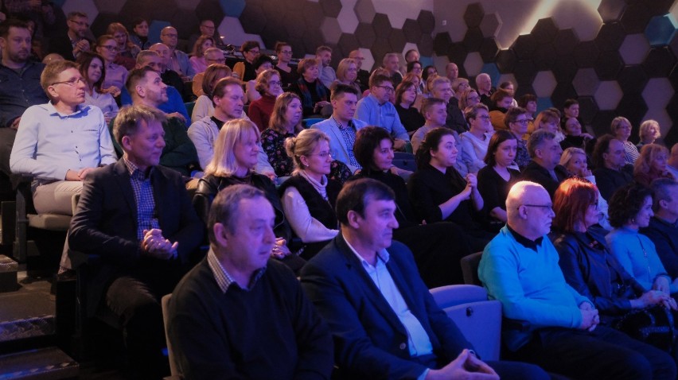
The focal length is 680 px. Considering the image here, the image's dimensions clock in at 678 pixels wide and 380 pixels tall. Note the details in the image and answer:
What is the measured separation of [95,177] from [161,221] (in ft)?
1.07

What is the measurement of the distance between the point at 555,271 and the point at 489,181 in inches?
63.2

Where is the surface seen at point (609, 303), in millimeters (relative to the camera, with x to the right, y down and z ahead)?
(1253, 526, 3141)

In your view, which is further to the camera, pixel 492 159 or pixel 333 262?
pixel 492 159

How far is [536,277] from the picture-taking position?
283cm

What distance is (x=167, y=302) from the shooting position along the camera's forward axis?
203 cm

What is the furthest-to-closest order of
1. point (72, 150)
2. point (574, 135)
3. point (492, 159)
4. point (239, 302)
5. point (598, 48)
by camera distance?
point (598, 48), point (574, 135), point (492, 159), point (72, 150), point (239, 302)

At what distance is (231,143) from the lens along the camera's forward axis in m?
3.27

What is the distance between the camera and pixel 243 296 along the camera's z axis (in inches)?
75.2

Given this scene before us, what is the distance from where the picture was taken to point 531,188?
115 inches

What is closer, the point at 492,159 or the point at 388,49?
the point at 492,159

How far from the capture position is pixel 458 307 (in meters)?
2.53

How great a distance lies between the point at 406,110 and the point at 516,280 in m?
4.20

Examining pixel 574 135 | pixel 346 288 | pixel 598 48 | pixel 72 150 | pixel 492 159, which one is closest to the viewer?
pixel 346 288

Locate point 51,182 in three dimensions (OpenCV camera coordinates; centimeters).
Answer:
(-149, -4, 351)

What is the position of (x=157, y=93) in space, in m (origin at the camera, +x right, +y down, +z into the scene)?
(-1.10, -0.59, 4.11)

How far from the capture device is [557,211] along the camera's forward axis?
332 cm

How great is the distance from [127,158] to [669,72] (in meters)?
8.14

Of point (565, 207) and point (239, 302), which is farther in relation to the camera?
point (565, 207)

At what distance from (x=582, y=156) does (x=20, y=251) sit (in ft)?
12.8

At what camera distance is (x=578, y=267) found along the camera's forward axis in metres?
3.17

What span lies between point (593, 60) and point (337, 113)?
594cm

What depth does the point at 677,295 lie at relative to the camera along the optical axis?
363 centimetres
